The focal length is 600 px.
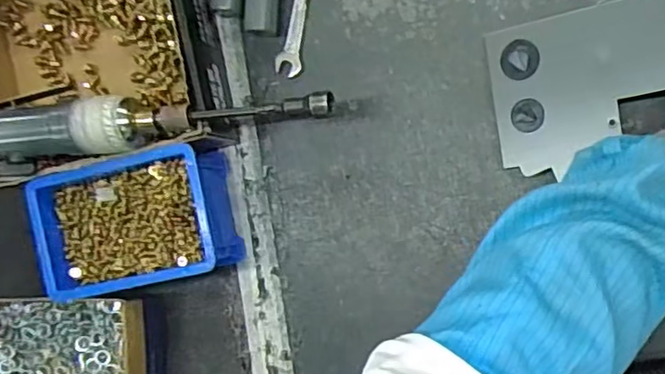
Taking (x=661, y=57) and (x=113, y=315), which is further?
(x=113, y=315)

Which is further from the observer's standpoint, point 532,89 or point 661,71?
point 532,89

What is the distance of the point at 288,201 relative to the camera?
50.2cm

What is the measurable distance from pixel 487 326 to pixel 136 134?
12.34 inches

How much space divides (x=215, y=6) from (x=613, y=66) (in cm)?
31.2

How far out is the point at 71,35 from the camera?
57.5cm

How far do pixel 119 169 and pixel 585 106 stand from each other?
356mm

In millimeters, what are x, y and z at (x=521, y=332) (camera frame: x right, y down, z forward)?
(90, 69, 272)

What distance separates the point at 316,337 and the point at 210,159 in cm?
16.8

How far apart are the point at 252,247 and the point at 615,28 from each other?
325mm

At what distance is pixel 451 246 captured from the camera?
17.89 inches

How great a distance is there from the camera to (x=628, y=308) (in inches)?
11.31

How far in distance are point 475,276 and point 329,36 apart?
25.9cm

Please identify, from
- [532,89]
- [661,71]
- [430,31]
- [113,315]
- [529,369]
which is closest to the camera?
[529,369]

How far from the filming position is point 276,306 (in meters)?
0.502

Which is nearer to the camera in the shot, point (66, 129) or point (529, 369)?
point (529, 369)

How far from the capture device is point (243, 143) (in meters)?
0.521

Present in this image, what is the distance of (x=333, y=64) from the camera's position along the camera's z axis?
0.495 m

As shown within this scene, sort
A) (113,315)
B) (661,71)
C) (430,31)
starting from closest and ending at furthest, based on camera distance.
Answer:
(661,71) < (430,31) < (113,315)

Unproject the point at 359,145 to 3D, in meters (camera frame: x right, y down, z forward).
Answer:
(0.023, -0.032, 0.483)

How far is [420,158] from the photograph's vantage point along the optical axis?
0.466 metres

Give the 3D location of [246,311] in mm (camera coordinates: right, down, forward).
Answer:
(-69, 104, 512)

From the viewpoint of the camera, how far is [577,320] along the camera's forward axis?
0.906 ft
